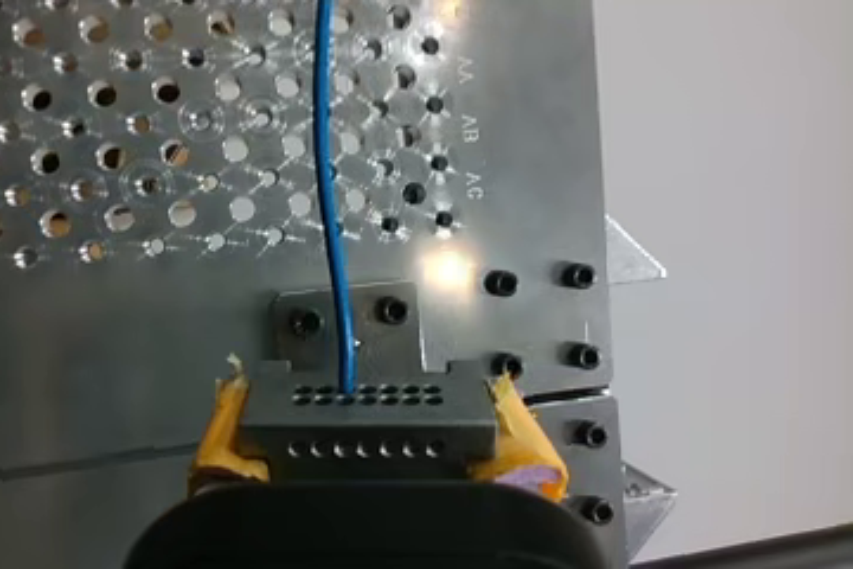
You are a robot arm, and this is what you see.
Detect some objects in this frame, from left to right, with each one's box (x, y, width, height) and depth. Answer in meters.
black bolt: [289, 308, 36, 31]; 0.242 m
black bolt: [374, 296, 36, 29]; 0.248 m
black bolt: [403, 183, 23, 23]; 0.257 m
black bolt: [483, 270, 36, 26]; 0.254 m
black bolt: [490, 353, 34, 26]; 0.259 m
black bolt: [562, 263, 35, 26]; 0.263 m
black bolt: [566, 344, 36, 26]; 0.265 m
black bolt: [573, 420, 36, 28]; 0.269 m
black bolt: [581, 498, 35, 28]; 0.272 m

